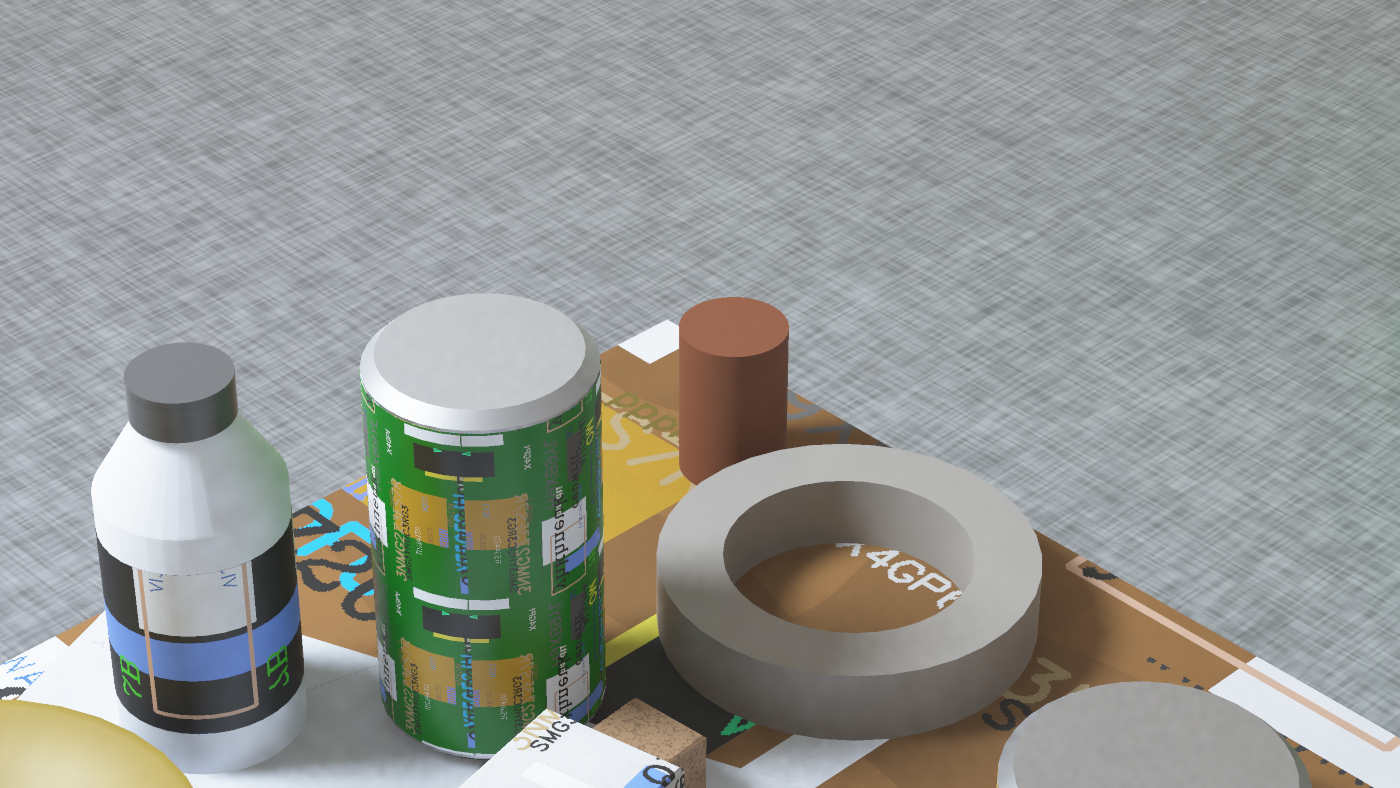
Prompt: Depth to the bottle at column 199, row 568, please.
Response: 36.1 in

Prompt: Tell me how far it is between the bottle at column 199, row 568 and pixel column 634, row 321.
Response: 62.7 in

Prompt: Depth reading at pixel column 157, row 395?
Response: 35.6 in

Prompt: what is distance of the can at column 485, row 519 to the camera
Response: 35.9 in

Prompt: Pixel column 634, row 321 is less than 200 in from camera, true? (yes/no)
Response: yes

